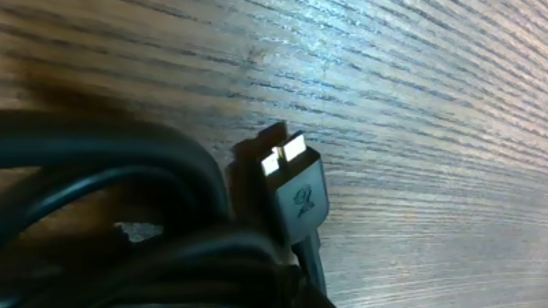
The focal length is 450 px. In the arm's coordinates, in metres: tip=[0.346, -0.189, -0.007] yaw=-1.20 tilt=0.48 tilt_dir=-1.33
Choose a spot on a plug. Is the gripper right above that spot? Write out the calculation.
Plug: pixel (290, 176)
Where the gripper would land: (210, 285)
Offset right in the picture: about 0.021 m
Offset up in the picture: about 0.021 m
Picture right, in the arm's axes = (cos(yaw), sin(yaw)) = (cos(-1.20), sin(-1.20)) = (0.362, -0.932)
Picture up, in the arm's axes = (-sin(yaw), cos(yaw)) = (0.932, 0.362)
Move = offset right * picture right + offset up * picture up = 0.021 * (0.362, -0.932) + 0.021 * (0.932, 0.362) = (0.027, -0.012) m
Goal = tip + move = (0.346, -0.189) + (0.027, -0.012) = (0.373, -0.201) m
Length of the move = sqrt(0.027^2 + (-0.012)^2) = 0.030 m
Lined up (within 0.02 m)? 0.030 >= 0.02, so no
